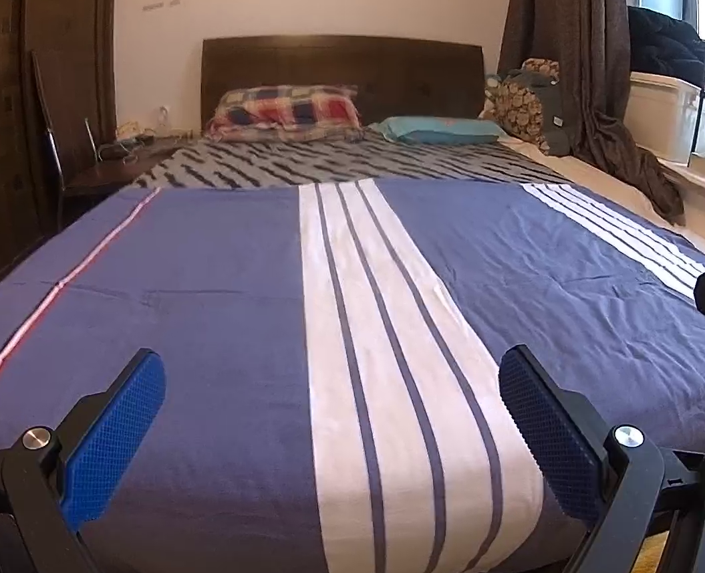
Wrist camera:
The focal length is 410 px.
| the point at (141,527) depth | 28 centimetres |
| chair position in the image | (67,166) |
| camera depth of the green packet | Not in view |
| depth reading for the point at (532,157) | 152 centimetres |
